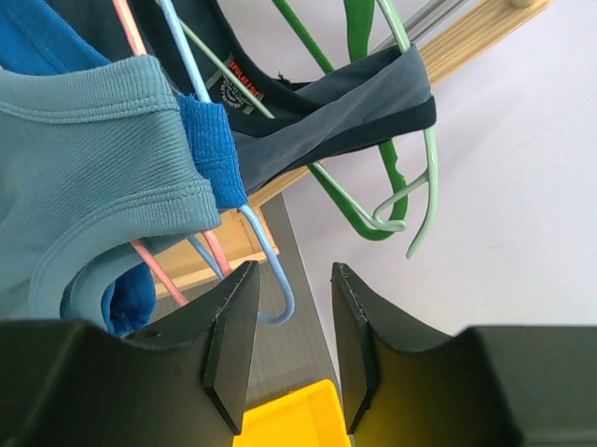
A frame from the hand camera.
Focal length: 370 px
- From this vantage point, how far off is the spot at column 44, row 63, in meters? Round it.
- 0.17 m
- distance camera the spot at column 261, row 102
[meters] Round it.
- 0.27 m
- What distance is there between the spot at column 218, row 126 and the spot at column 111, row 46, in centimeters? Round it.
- 18 cm
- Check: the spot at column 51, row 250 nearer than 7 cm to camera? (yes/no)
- No
